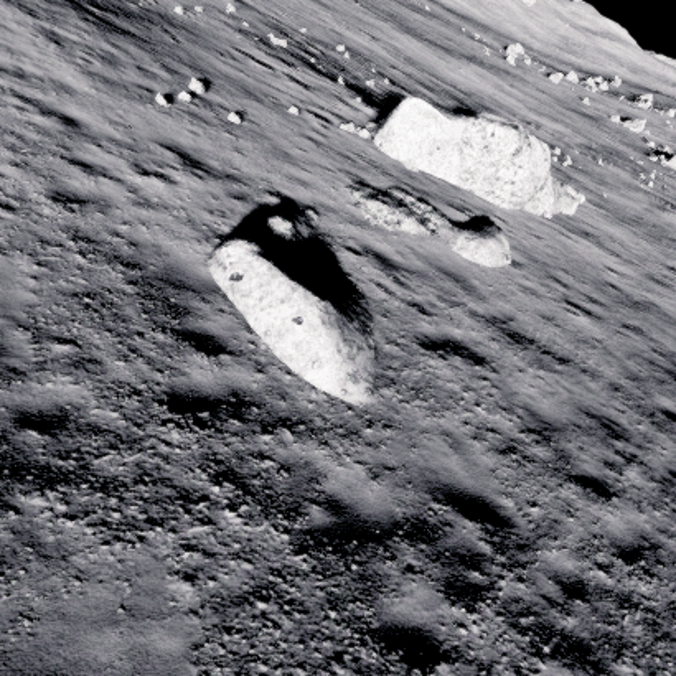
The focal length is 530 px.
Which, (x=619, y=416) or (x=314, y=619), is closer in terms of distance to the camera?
(x=314, y=619)

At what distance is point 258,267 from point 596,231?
1620 cm

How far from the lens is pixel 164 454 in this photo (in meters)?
5.43

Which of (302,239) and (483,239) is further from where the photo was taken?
(483,239)

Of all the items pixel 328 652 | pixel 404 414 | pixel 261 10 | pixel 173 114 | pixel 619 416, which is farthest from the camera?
pixel 261 10

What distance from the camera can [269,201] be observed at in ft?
33.8

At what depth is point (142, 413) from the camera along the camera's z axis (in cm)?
572

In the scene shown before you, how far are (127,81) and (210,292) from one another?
7.00m

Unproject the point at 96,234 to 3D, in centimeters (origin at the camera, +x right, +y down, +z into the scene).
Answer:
(-325, -143, 775)

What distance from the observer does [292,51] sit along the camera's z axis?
64.9 ft

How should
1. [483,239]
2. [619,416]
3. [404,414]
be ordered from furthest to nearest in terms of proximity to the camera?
[483,239]
[619,416]
[404,414]

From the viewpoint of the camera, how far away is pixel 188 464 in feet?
17.8

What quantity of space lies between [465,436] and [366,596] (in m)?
2.89

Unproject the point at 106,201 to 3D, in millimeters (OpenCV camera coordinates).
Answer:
(-3396, -2049, 8411)

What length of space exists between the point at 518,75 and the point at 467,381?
48.7 meters

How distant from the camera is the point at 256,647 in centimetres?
432

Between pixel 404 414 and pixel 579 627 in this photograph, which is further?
pixel 404 414

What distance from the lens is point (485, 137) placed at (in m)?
14.6

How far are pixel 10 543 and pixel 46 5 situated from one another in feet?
44.9

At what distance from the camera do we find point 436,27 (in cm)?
4728

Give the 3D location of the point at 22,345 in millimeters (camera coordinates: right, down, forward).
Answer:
(-3163, 65, 5878)

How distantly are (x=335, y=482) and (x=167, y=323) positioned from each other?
2.88 metres

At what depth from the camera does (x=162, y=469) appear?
5292mm
